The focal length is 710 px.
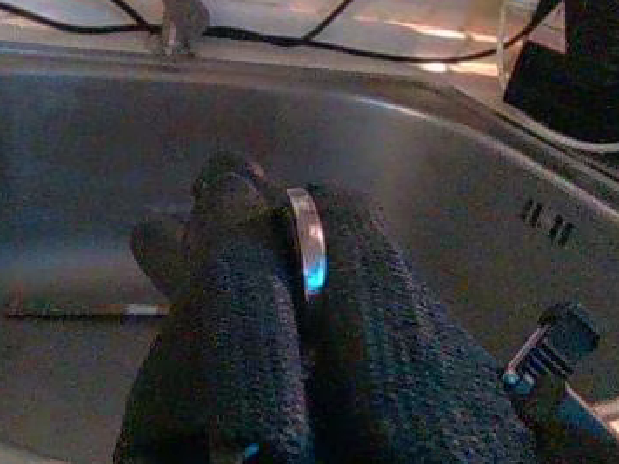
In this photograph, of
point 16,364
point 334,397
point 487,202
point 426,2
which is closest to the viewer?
point 334,397

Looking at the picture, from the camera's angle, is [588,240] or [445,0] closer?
[588,240]

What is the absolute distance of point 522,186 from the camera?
0.57 metres

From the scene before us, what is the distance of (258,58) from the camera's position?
0.60 m

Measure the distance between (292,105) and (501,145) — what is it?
6.76 inches

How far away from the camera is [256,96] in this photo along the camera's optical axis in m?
0.56

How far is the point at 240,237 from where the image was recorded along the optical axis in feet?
0.26

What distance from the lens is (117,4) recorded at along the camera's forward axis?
0.54 meters

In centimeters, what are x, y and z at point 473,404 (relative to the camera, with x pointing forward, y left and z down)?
(6.5, -1.4, 1.5)

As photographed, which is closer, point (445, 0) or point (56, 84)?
point (56, 84)

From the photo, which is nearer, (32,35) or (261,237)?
(261,237)

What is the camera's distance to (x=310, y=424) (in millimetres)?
62

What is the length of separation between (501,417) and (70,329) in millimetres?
487

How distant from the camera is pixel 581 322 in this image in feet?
0.59

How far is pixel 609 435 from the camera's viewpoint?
14.4cm

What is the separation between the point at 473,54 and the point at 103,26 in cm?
40.6

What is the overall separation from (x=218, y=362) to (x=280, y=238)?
0.02m

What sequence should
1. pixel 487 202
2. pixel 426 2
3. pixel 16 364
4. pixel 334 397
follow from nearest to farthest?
pixel 334 397, pixel 16 364, pixel 487 202, pixel 426 2

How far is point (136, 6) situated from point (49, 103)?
0.13 metres

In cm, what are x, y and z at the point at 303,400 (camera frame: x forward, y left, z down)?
(6.4, 0.1, 1.5)

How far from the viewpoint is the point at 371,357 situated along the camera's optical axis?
0.07 m

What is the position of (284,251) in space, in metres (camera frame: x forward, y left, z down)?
(0.080, 0.003, 0.002)

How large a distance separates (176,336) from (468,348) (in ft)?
0.09
